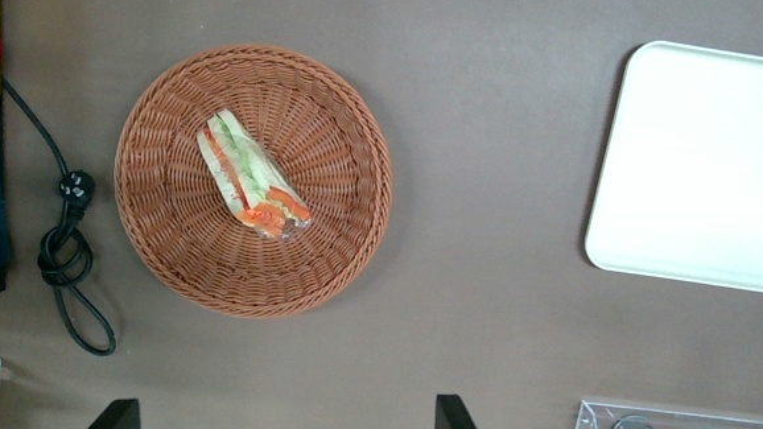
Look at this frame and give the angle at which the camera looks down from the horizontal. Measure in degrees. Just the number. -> 78
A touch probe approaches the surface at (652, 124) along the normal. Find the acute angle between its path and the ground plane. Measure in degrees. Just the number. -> 90
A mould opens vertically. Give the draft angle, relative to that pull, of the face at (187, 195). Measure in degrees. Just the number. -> 88
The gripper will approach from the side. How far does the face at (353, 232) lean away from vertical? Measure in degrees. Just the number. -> 37
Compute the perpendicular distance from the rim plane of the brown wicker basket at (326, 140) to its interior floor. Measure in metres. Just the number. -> 0.044
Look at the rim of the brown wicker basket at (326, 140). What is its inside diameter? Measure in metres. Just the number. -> 0.275
